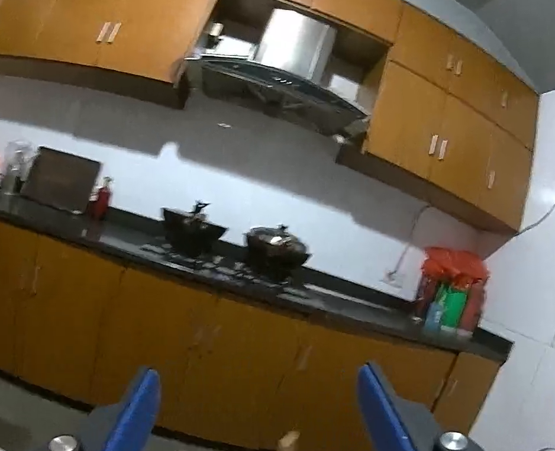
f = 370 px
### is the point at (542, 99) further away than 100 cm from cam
yes

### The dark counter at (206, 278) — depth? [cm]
135 cm

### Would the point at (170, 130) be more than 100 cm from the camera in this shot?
yes

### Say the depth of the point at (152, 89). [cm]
163 cm

